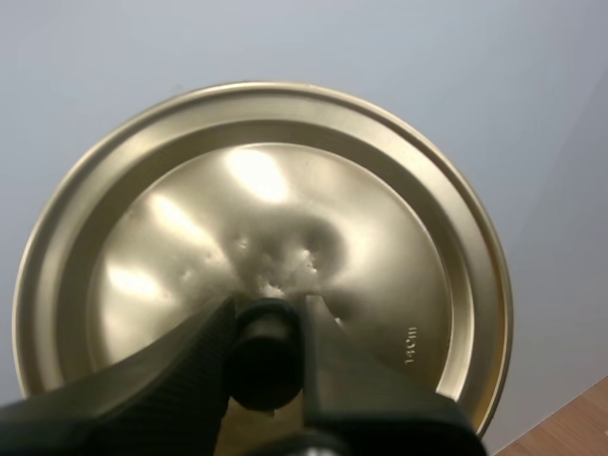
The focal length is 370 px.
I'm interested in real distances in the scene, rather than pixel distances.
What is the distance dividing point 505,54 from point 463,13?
0.222ft

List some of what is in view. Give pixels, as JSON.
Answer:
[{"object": "lid", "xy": [380, 238]}]

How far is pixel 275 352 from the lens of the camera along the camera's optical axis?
11.1 centimetres

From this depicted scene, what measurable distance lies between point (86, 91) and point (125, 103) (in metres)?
0.03

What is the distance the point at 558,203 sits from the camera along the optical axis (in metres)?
0.47

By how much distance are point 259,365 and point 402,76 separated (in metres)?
0.34

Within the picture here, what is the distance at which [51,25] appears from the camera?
297mm

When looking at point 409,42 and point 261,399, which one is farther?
point 409,42

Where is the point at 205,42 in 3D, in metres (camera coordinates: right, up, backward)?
(-0.093, 0.164, -0.325)

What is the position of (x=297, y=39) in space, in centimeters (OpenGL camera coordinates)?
(-1.2, 17.4, -34.1)

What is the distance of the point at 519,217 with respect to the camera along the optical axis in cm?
45.6

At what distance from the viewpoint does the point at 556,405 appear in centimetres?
58.0

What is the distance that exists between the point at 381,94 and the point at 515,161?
19.0cm

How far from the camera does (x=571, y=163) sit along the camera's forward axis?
0.46 meters

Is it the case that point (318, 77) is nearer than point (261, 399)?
No

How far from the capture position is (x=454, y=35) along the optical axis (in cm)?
37.6

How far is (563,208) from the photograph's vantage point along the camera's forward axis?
0.47 m

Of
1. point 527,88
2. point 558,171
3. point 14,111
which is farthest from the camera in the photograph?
point 558,171
